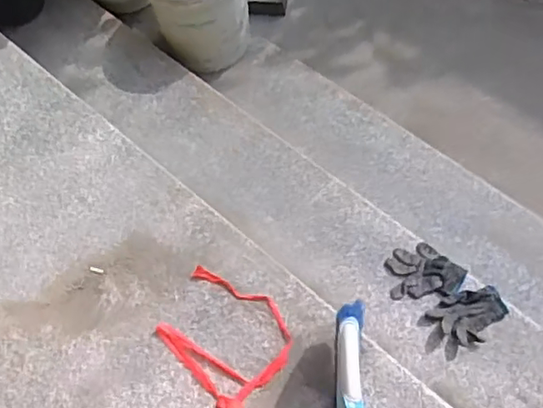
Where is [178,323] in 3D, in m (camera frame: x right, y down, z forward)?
(-0.210, 0.270, 1.302)

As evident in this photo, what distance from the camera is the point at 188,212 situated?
1.424m

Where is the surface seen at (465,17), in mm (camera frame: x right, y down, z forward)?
(634, -613, 2046)

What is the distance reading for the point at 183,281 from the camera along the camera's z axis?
53.15 inches

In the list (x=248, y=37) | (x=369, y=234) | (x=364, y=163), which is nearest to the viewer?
(x=369, y=234)

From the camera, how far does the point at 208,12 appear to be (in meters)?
1.720

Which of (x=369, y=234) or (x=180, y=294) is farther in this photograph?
(x=369, y=234)

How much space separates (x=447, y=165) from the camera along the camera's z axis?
176.8 cm

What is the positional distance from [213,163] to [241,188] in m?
0.113

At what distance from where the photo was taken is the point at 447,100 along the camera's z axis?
193.6 centimetres

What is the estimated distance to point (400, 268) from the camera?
1468 mm

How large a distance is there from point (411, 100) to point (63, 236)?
1189 mm

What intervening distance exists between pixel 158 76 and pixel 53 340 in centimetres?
88.3

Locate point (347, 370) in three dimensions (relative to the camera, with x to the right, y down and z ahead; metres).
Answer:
(0.134, 0.297, 1.051)

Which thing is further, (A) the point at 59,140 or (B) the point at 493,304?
(A) the point at 59,140

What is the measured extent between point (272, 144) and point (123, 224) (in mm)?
488

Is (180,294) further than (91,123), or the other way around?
(91,123)

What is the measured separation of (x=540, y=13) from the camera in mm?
2256

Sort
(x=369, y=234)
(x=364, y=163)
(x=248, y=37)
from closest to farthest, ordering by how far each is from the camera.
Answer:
1. (x=369, y=234)
2. (x=364, y=163)
3. (x=248, y=37)

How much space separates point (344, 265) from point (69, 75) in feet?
3.411

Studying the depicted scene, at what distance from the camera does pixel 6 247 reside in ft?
4.674

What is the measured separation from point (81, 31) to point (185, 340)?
1211mm

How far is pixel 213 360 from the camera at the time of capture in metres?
1.258
